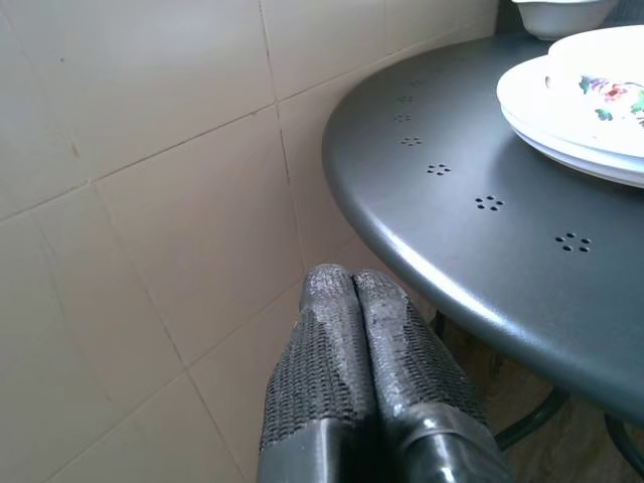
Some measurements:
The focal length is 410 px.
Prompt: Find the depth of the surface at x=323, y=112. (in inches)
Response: 19 inches

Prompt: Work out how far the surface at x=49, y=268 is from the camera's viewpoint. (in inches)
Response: 13 inches

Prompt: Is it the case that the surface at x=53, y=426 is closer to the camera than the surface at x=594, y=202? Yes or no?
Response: no

